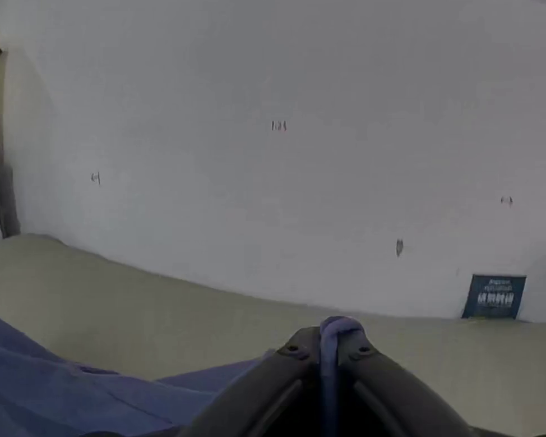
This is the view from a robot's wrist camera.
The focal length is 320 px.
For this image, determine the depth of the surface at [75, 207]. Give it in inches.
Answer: around 41.1 inches
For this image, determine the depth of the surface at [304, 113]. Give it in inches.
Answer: around 29.0 inches
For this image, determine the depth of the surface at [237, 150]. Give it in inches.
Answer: around 31.9 inches
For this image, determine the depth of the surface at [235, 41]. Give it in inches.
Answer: around 28.8 inches
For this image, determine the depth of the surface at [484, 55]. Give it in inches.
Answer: around 22.5 inches
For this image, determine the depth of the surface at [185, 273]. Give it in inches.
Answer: around 38.0 inches
